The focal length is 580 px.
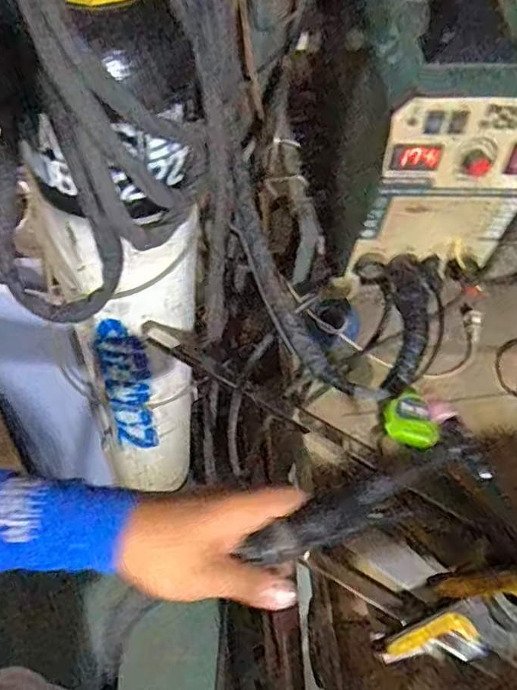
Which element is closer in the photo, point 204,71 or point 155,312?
point 204,71

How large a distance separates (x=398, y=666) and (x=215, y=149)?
59.4 cm

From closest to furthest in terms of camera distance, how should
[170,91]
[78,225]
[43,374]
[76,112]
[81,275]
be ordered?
[76,112] → [170,91] → [78,225] → [81,275] → [43,374]

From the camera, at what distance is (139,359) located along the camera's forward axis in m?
0.931

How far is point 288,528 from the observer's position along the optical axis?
0.417m

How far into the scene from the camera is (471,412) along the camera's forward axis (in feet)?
2.623

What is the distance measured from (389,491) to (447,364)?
0.214 metres

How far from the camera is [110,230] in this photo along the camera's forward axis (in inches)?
26.72

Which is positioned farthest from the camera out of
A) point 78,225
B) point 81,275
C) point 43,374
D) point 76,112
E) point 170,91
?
point 43,374

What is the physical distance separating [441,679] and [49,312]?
2.092ft

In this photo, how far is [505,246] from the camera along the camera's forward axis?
76.8cm

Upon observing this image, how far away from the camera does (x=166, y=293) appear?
82.9 centimetres

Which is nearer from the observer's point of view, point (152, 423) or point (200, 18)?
point (200, 18)

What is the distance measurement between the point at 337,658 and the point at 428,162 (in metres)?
0.522

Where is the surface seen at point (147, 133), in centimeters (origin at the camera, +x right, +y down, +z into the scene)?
(-11.8, -22.3, 59.7)

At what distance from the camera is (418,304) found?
63.4cm

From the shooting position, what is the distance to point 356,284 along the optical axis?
28.91 inches

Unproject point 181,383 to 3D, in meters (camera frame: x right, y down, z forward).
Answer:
(-0.142, 0.069, 1.051)

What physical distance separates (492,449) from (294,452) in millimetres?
244

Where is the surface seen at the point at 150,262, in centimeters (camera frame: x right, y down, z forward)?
(-14.3, -10.8, 74.9)

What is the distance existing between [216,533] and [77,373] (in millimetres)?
694

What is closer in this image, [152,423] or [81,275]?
[81,275]

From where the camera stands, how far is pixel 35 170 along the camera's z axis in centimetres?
63.9
